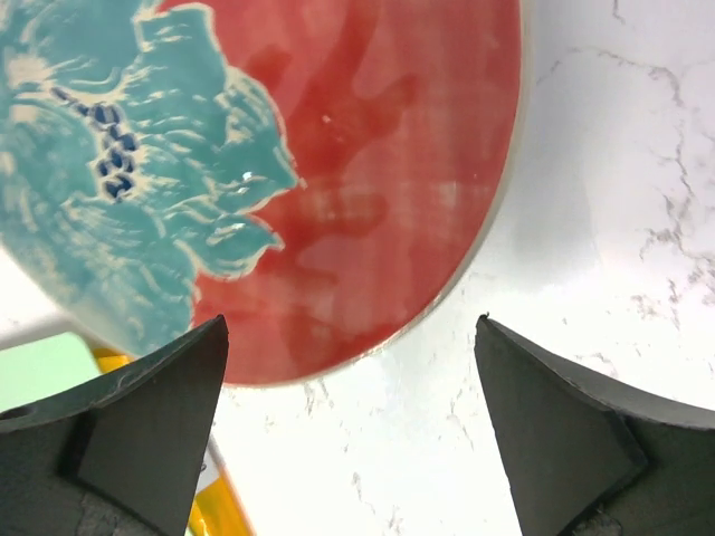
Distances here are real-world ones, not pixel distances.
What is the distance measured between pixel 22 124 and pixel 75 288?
6.8cm

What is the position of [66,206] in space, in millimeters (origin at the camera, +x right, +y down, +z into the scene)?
(-119, -26, 178)

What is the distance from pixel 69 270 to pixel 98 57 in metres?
0.086

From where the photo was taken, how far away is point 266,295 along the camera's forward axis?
16.6 centimetres

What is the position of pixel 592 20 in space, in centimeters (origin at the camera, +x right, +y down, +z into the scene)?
(7.7, -8.1, 14.1)

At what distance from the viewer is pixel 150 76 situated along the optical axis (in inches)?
6.11

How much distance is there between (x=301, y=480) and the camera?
25.0cm

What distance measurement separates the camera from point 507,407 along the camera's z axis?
11.9 centimetres

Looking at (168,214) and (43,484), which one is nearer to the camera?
(43,484)

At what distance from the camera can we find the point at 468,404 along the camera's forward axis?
203 millimetres

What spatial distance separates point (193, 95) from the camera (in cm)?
15.3

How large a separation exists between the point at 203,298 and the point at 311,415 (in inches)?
3.71

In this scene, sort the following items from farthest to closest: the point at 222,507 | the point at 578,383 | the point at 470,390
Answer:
the point at 222,507, the point at 470,390, the point at 578,383

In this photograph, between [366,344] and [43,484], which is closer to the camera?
[43,484]

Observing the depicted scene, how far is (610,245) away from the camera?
16.3 cm

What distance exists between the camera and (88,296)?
0.182 meters

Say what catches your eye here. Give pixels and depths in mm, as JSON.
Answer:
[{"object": "teal-and-red plate", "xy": [369, 168], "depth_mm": 140}]

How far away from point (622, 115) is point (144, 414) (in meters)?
0.169
